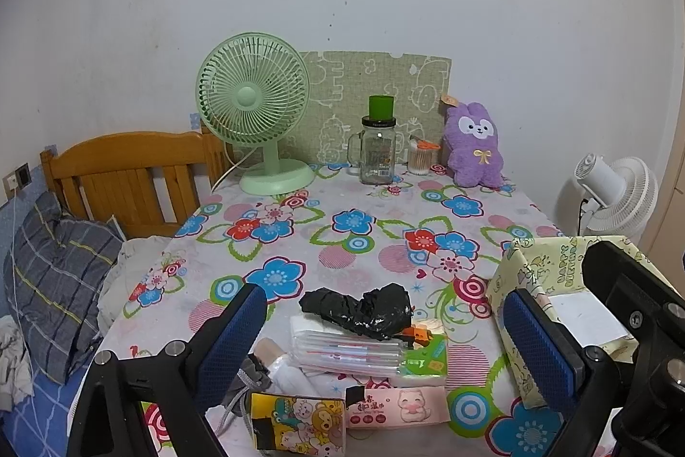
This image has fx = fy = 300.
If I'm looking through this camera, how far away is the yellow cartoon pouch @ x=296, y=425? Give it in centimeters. 17.1 centimeters.
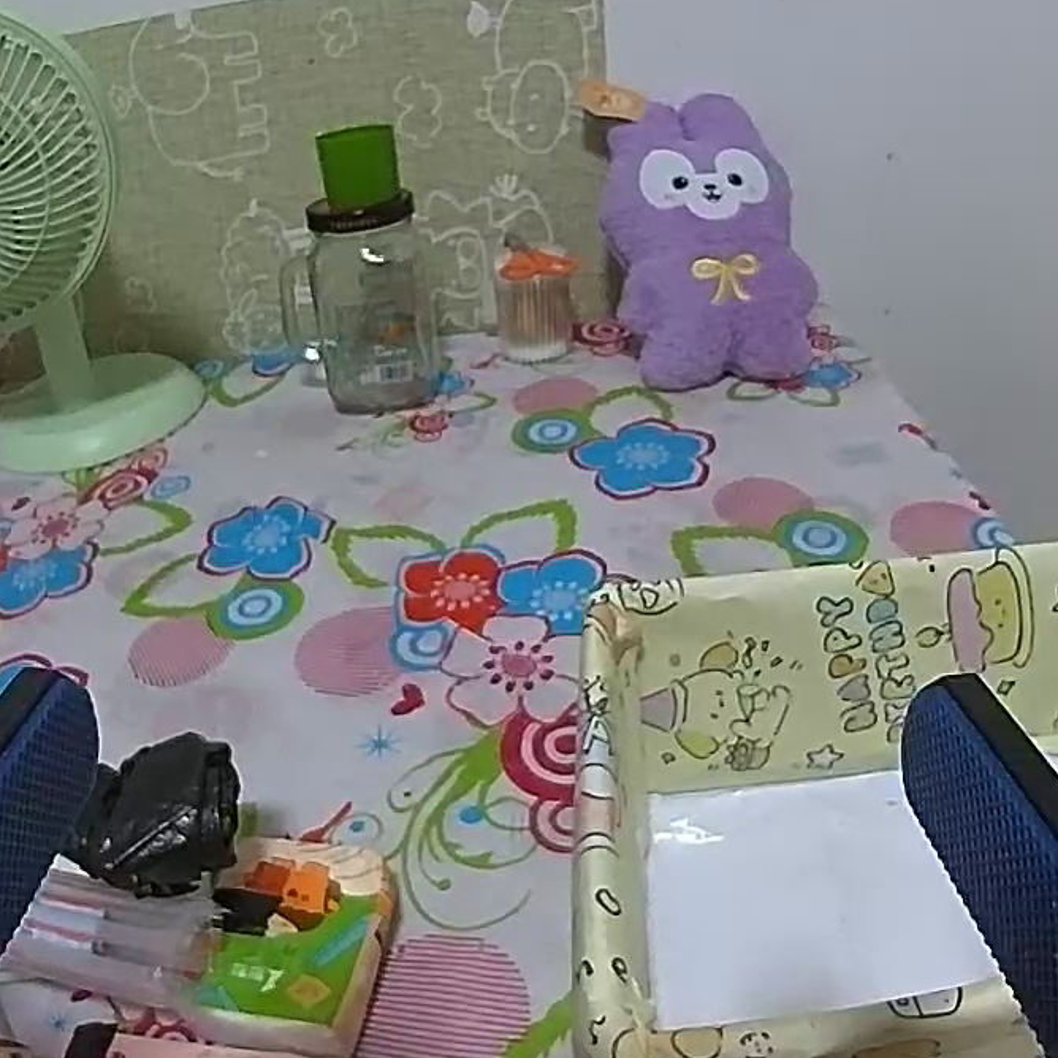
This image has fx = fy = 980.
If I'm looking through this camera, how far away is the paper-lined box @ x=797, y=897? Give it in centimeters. 27.1 centimeters.
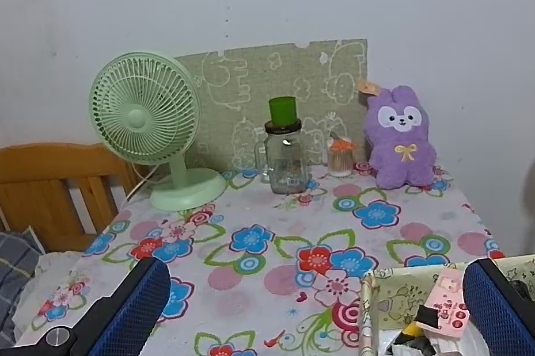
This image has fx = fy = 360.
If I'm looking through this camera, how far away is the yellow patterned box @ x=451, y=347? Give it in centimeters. 23.6 centimeters.
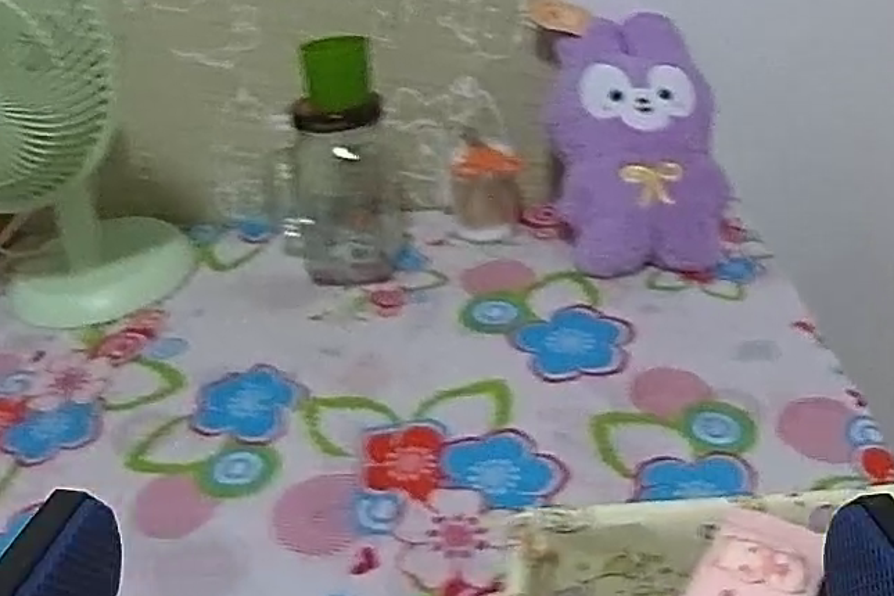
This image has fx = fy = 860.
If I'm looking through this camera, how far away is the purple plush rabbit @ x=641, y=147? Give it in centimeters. 64.0 centimeters.
